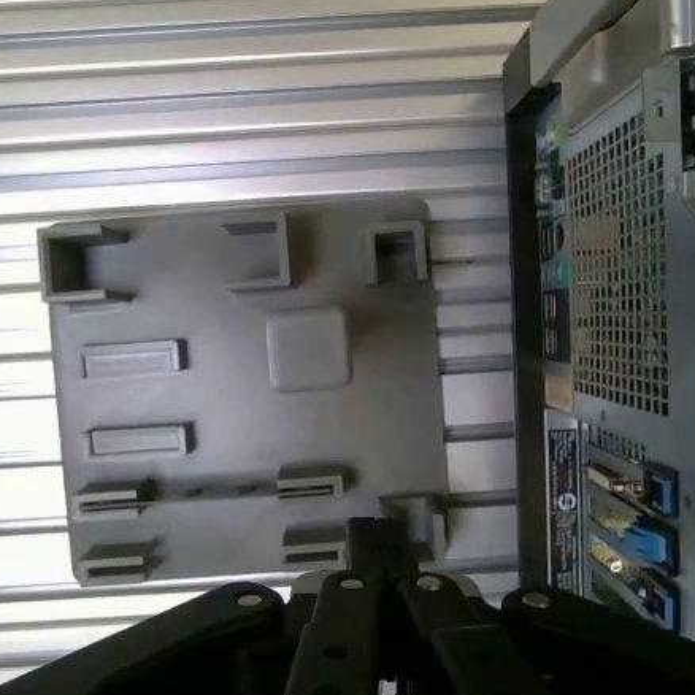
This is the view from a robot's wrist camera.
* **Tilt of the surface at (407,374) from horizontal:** 3°
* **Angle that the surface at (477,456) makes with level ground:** 0°
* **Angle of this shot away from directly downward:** 2°
